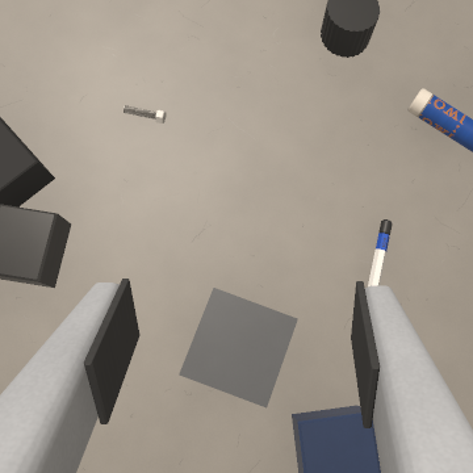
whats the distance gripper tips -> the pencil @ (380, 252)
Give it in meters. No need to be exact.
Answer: Roughly 0.21 meters
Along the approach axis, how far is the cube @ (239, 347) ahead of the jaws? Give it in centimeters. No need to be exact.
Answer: Roughly 10 centimeters
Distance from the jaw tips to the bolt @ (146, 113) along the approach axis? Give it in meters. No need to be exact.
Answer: Roughly 0.23 meters
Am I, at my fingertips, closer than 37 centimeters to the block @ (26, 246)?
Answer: Yes
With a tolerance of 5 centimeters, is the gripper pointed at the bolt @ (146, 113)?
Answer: No
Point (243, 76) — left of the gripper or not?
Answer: Yes
